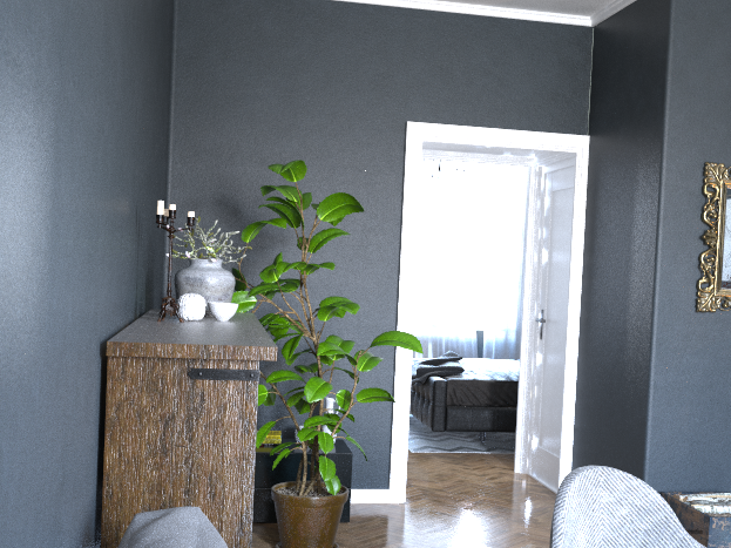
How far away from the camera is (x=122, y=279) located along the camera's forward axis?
345cm

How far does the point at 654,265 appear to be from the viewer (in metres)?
5.27

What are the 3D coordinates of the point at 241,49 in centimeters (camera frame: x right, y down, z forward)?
(-71, -128, 608)

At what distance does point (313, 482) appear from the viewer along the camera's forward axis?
5.01 meters

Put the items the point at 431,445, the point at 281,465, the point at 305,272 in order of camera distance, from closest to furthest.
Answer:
the point at 305,272 → the point at 281,465 → the point at 431,445

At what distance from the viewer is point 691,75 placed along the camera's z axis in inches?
207

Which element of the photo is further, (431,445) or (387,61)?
(431,445)

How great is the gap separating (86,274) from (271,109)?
12.3 feet

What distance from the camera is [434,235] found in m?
10.8

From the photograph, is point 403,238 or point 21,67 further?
point 403,238

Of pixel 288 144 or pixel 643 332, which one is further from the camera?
pixel 288 144

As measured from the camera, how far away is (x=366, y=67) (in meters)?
6.18

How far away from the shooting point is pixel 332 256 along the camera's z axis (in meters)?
6.16

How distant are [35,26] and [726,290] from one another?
14.2ft

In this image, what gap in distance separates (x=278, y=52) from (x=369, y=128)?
674 millimetres

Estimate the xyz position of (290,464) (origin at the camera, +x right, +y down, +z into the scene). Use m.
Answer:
(-0.40, 1.02, 5.61)

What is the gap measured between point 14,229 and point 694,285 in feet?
14.1

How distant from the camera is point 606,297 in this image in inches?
233

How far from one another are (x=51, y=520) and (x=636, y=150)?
13.9ft

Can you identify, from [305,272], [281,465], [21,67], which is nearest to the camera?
[21,67]

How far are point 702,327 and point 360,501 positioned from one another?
2251 millimetres

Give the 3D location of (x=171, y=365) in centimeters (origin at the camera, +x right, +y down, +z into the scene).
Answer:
(-53, 25, 288)

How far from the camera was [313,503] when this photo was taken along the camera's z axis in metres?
4.91
